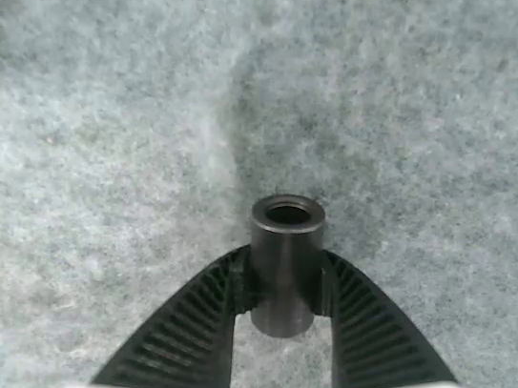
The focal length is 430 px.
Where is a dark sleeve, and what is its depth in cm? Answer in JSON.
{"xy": [286, 249], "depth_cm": 10.6}
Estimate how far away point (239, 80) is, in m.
0.119
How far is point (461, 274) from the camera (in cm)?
13.2
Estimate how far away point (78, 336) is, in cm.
14.1
